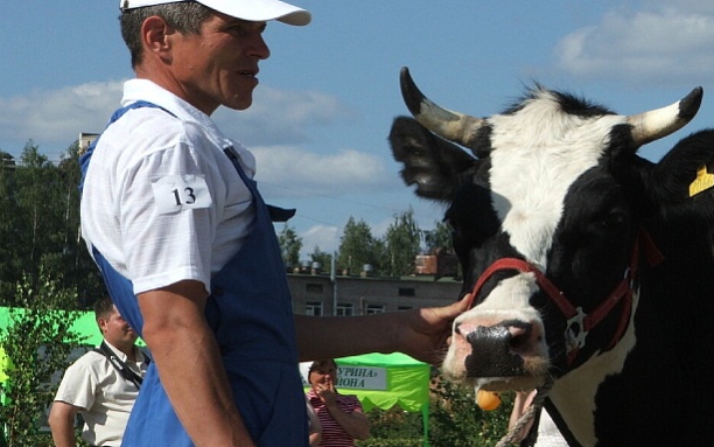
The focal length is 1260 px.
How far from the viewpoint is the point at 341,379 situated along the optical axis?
17378 mm

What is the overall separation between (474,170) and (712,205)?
96cm

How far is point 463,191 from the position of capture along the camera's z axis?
168 inches

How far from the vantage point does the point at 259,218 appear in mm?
2650

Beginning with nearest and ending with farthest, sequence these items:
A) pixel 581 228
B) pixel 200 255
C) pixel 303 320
pixel 200 255 → pixel 303 320 → pixel 581 228

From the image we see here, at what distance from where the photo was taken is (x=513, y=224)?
3977mm

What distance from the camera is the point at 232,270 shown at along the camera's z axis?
2.59 m

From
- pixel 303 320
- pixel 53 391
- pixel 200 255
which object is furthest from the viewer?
pixel 53 391

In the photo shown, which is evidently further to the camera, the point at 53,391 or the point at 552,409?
the point at 53,391

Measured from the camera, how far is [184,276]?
7.88 ft

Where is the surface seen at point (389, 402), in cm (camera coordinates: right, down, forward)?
(44, 242, 1705)

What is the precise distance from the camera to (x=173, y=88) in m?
2.75

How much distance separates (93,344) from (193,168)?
47.8ft

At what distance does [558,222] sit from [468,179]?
1.67 feet

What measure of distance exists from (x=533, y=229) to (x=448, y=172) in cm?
86

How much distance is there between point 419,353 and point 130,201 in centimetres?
123

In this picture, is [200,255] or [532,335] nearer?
[200,255]

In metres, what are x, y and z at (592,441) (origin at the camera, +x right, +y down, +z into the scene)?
(0.85, 0.79, 4.54)

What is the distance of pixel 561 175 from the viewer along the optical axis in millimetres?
4141

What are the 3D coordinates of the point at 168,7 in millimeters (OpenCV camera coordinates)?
(-397, -455, 2680)

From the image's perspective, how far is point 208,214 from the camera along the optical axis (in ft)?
8.17

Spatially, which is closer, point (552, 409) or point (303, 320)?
point (303, 320)

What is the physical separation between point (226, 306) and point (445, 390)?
13198mm
